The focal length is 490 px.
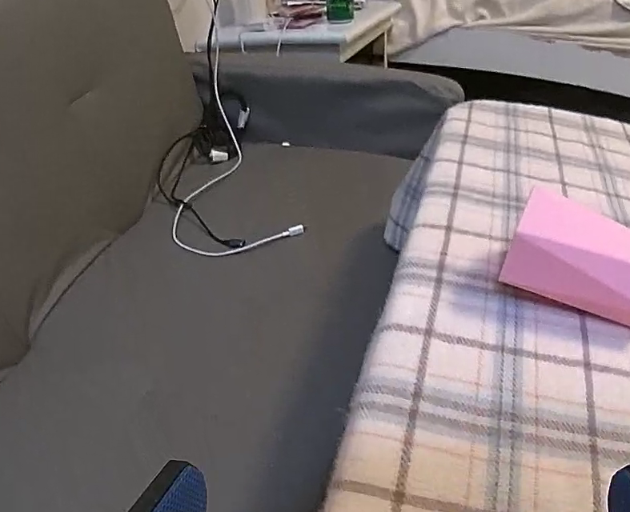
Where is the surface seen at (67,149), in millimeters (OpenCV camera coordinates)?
(-378, -170, 671)

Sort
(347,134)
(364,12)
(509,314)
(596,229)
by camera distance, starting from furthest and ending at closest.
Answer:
(364,12) → (347,134) → (509,314) → (596,229)

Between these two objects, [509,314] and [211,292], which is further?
[211,292]

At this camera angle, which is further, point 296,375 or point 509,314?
point 296,375

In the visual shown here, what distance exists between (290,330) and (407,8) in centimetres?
124.5

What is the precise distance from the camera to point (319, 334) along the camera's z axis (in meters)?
0.554

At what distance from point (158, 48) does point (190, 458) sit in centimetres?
71.0

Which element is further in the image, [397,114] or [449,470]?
[397,114]

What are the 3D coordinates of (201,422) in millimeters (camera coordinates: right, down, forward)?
(-122, 167, 482)

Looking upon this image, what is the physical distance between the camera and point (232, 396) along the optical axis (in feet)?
1.649

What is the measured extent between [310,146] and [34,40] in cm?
54.4

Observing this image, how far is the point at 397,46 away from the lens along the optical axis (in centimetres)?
147.3

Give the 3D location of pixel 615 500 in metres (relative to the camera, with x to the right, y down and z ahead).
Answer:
(0.068, 0.056, 0.088)

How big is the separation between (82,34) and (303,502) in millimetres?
736

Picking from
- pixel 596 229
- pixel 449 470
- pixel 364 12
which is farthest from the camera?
pixel 364 12

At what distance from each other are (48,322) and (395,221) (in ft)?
1.665

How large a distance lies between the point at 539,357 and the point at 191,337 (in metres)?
0.427

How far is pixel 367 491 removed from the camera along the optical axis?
0.200 m

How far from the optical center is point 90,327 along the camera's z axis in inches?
24.01

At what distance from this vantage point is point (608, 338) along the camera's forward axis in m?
0.250

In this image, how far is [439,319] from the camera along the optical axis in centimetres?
27.8

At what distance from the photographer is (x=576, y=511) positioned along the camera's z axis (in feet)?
0.569

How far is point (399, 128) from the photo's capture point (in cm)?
84.5
